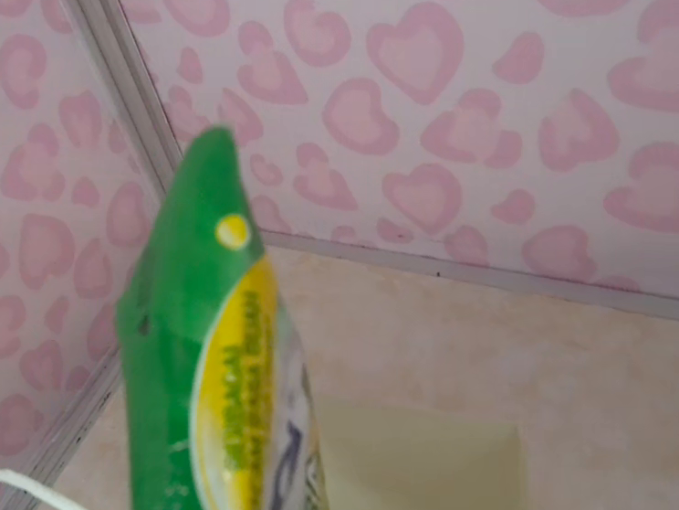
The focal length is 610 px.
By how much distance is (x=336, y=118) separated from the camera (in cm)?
59.0

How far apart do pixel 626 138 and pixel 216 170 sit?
0.470 metres

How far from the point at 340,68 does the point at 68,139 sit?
27.7cm

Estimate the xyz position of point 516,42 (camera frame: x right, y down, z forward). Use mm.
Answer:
(113, -132, 485)

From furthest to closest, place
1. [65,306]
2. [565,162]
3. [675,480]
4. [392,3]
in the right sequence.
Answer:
[65,306] > [565,162] > [392,3] > [675,480]

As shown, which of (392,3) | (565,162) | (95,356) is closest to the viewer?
(392,3)

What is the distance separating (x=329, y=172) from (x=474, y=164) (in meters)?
0.139

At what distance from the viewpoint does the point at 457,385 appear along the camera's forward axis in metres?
0.527

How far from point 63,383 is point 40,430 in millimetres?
54

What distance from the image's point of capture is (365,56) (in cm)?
53.5

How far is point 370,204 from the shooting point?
0.642 m

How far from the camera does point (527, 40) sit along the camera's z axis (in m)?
0.482

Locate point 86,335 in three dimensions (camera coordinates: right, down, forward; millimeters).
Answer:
(-289, 85, 651)

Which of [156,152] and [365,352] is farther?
[156,152]

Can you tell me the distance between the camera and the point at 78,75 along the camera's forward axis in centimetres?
59.9

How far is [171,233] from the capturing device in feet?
0.258

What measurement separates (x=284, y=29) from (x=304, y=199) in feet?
0.575

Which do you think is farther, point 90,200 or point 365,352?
point 90,200

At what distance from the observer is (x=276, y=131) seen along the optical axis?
62.7 cm

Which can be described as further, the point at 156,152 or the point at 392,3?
the point at 156,152

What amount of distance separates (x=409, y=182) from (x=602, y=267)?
173 mm

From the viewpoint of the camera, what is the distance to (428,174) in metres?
0.589

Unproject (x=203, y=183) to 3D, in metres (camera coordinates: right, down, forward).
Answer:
(-0.019, -0.009, 0.083)
